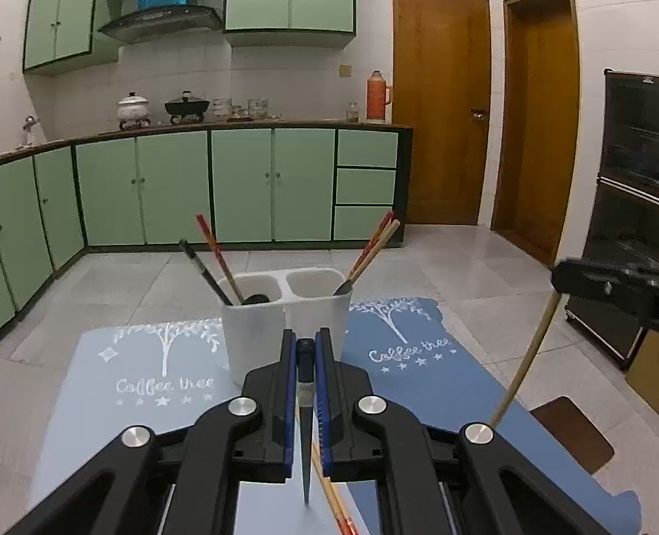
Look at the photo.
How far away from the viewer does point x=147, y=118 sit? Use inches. 75.1 in
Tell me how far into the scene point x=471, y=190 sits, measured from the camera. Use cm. 275.6 cm
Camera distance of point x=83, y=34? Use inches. 55.5 in
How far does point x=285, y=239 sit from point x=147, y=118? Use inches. 49.5 in
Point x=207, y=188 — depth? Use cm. 191.3 cm
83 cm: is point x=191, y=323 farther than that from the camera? no
